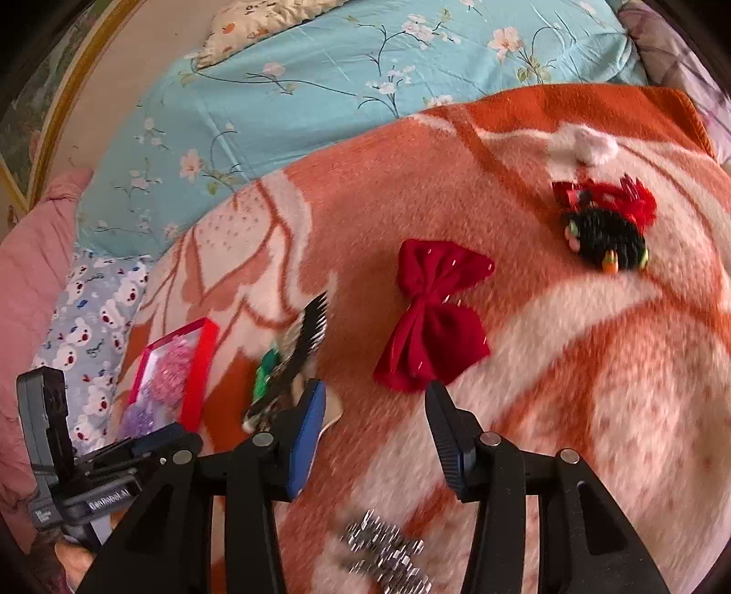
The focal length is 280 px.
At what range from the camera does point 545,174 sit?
21.5 cm

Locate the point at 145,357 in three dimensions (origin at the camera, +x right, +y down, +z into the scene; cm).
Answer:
(-40.9, 8.0, 38.6)

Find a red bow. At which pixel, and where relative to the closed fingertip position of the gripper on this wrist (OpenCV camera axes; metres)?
(434, 315), offset (0.042, -0.035, 0.061)

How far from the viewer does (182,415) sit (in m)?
0.250

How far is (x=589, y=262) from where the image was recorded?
6.21 inches

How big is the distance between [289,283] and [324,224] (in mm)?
90

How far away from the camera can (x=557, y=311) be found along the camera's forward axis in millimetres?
156

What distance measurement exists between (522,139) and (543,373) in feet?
0.922

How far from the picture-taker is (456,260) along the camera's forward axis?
211 mm

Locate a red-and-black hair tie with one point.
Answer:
(602, 224)

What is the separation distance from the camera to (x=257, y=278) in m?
0.370

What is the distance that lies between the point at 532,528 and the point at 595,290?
0.154 metres

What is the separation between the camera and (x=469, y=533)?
0.359 ft

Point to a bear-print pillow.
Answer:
(92, 310)

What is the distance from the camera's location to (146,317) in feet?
1.638

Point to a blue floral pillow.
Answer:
[343,69]

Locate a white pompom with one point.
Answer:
(590, 145)

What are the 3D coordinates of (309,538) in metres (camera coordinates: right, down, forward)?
(-0.043, 0.158, 0.148)

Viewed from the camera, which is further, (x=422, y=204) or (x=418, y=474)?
(x=422, y=204)

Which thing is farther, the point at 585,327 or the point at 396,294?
the point at 396,294

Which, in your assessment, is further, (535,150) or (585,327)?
(535,150)

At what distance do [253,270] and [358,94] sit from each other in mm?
314
